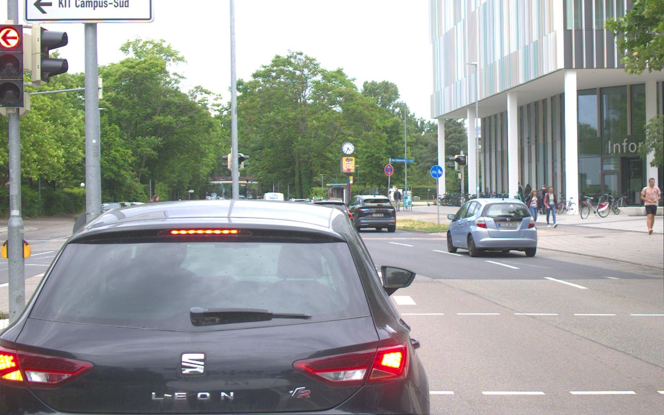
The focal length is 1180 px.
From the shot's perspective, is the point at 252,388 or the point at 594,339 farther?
the point at 594,339

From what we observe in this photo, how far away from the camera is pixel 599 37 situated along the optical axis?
217 ft

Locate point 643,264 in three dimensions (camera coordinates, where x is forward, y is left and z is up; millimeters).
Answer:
(26722, -7082, -1362)

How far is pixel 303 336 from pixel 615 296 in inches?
564

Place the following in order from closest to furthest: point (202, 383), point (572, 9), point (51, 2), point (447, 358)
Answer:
point (202, 383) < point (447, 358) < point (51, 2) < point (572, 9)

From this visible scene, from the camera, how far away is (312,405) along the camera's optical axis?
4.06 meters

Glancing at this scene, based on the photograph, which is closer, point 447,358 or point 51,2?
point 447,358

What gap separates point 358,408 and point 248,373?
1.32 ft

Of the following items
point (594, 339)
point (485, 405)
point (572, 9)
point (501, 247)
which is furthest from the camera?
point (572, 9)

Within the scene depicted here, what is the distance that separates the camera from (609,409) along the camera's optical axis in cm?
819

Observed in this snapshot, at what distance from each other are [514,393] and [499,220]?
796 inches

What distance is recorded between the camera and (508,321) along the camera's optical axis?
554 inches

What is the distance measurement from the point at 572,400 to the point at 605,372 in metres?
1.46

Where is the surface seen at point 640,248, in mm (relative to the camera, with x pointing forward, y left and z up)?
(31991, -8386, -1223)

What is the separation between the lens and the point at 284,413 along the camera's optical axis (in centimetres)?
407

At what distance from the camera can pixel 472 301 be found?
16749mm

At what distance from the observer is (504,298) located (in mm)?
17255

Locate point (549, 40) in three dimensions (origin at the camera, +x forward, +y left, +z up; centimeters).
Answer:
(7010, -1300, 958)

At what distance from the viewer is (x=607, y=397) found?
8.70m

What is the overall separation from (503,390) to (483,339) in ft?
10.3

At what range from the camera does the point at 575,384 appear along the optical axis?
9328 millimetres

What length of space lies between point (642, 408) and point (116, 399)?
5.26 meters

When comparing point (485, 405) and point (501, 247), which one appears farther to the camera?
point (501, 247)
